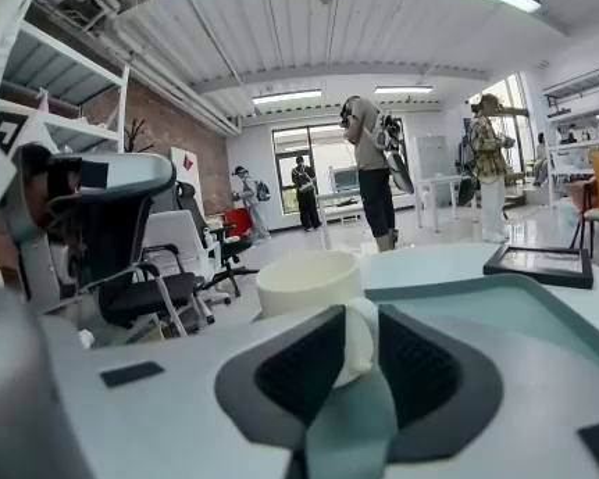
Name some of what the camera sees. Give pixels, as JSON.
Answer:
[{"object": "handle", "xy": [360, 335]}, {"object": "cup", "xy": [307, 282]}, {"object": "office chair", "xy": [114, 239]}, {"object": "tray", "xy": [531, 314]}]

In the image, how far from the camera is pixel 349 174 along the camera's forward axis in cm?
217.3

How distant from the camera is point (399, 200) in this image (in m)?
4.787

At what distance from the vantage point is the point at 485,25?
117.5cm

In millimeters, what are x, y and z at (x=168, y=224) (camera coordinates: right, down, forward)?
(-922, -80, 1446)

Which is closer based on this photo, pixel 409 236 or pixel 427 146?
pixel 409 236

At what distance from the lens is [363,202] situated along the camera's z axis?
1817mm

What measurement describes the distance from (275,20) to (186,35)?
110.8 centimetres

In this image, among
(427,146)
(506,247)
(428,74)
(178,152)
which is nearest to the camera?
(506,247)

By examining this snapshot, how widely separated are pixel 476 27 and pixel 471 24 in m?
0.116

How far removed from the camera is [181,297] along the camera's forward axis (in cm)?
110.0

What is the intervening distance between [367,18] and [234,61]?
6.489ft

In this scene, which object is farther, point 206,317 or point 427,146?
point 427,146

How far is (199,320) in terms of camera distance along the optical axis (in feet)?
5.303

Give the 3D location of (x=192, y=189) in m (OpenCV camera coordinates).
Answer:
(-1.184, -0.504, 2.244)

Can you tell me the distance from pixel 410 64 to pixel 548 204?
3631 mm

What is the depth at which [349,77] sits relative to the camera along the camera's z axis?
2.900m

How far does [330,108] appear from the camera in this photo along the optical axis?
437.3 cm
